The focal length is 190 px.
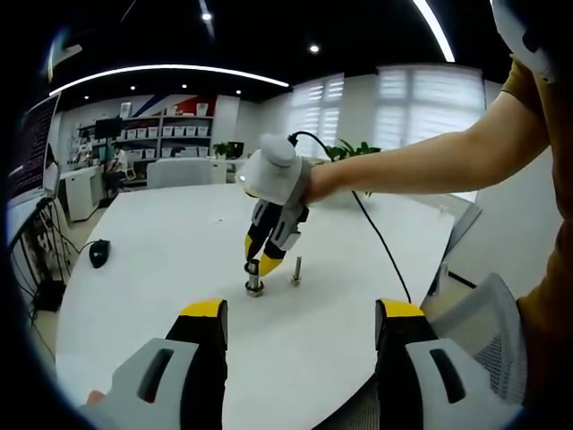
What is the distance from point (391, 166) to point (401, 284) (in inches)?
12.44

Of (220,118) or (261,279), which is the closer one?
(261,279)

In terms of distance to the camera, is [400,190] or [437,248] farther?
[437,248]

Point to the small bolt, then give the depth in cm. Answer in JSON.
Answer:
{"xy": [296, 270], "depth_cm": 35.1}

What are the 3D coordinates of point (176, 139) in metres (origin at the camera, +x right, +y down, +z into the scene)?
(-2.325, -1.604, 2.979)

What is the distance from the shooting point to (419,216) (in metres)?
1.123

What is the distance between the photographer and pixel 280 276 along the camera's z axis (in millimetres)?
379

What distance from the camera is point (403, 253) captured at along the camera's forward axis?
55.8cm

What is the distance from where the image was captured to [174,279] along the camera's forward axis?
295 millimetres

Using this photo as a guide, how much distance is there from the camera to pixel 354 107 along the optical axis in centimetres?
233.8

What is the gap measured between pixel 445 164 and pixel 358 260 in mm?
356

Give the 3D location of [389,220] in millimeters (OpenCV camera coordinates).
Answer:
(500, 2, 905)

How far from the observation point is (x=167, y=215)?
0.568 metres

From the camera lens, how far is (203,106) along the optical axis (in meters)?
3.195

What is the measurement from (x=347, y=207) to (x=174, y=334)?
3.412 feet

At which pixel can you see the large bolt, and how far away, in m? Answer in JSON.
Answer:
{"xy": [253, 283], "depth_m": 0.301}

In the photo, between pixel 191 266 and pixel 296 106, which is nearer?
pixel 191 266

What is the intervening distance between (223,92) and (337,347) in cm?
470.5

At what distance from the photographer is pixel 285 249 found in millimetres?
265
